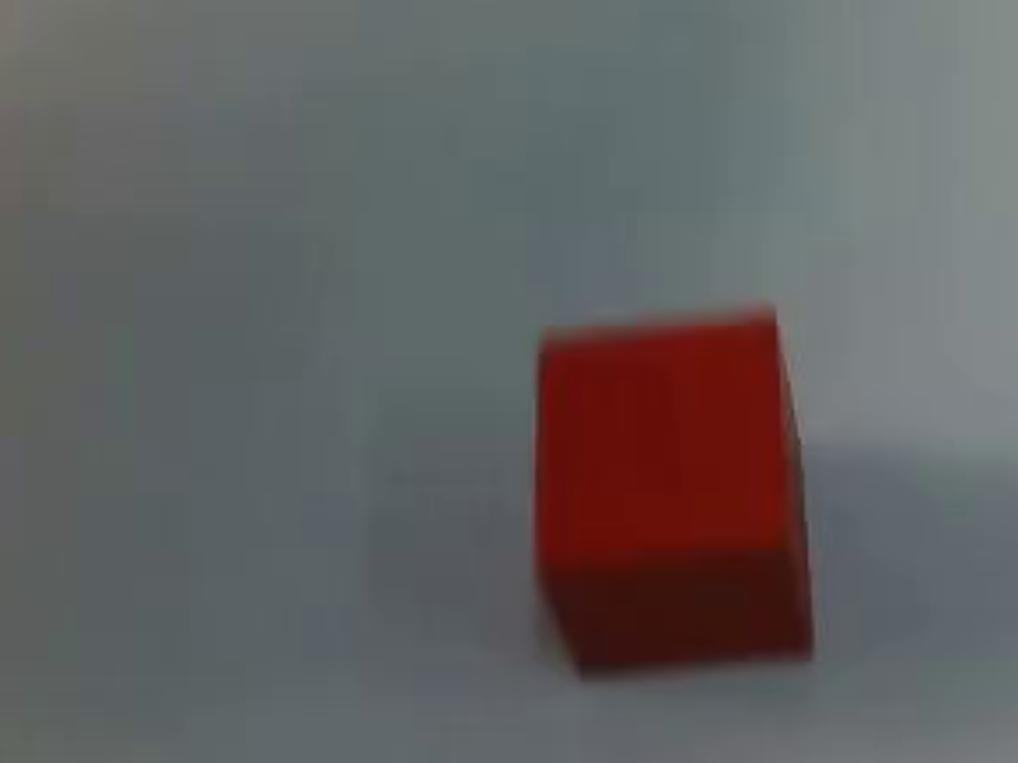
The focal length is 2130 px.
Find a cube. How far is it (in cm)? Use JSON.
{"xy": [669, 488], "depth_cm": 40.3}
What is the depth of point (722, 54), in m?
0.536
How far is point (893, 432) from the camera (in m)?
0.465
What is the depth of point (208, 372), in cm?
50.0
